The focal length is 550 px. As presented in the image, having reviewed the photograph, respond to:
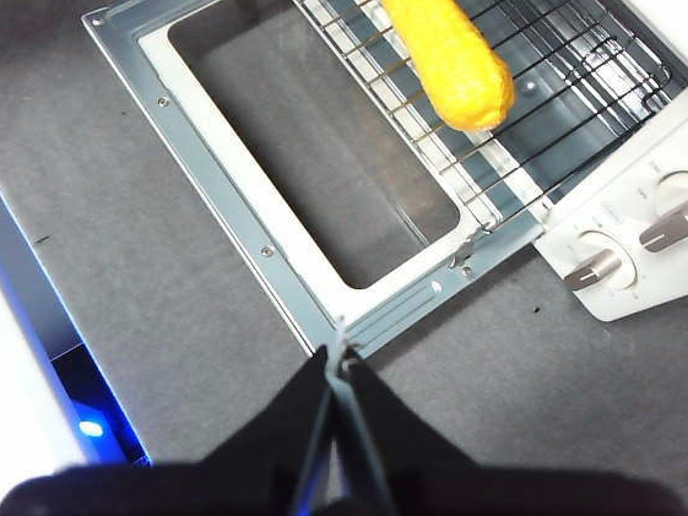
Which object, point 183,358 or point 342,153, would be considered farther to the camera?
point 342,153

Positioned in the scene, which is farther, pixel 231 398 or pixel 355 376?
pixel 231 398

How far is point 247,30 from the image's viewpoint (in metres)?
0.41

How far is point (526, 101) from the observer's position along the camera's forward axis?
0.39 metres

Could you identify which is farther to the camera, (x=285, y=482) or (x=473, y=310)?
(x=473, y=310)

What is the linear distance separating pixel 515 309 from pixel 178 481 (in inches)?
13.41

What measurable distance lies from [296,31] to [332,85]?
53 mm

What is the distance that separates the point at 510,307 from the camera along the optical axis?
1.216 feet

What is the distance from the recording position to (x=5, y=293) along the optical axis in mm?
350

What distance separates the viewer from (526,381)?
357 mm

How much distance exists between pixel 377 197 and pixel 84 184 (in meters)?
0.20

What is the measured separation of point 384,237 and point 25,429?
251 mm

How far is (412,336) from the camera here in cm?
36.1

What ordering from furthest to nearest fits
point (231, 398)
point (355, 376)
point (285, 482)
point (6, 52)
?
point (6, 52) > point (231, 398) > point (355, 376) > point (285, 482)

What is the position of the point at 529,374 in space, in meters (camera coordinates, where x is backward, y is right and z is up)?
(-0.358, 0.119, -0.075)

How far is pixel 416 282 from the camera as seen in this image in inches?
13.25

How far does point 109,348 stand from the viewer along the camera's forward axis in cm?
34.4

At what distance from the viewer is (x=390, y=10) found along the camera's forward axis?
0.32m

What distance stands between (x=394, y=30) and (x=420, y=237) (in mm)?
138

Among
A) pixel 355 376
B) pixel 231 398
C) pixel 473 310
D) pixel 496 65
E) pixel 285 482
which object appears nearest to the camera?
pixel 285 482

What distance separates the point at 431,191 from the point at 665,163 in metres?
0.17

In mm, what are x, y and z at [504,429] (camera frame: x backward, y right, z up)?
(-348, 100, -107)

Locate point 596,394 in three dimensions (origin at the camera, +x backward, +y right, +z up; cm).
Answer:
(-35.7, 16.1, -8.7)
